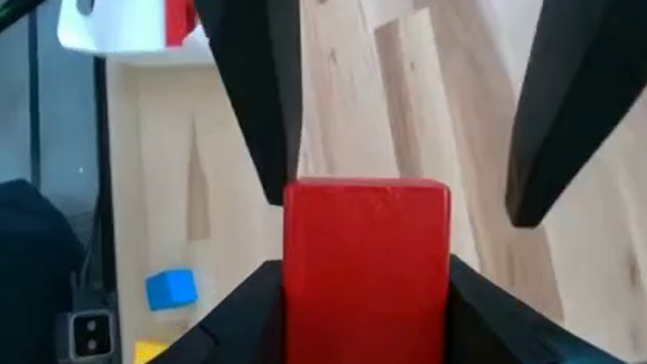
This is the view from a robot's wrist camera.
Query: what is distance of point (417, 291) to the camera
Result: Looks like 8.8 cm.
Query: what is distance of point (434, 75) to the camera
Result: Looks like 36.8 cm.
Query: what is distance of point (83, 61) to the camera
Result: Looks like 204.6 cm.
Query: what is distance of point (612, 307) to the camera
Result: Looks like 29.6 cm.
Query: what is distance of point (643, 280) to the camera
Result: Looks like 29.0 cm.
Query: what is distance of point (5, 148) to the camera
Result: Looks like 228.0 cm.
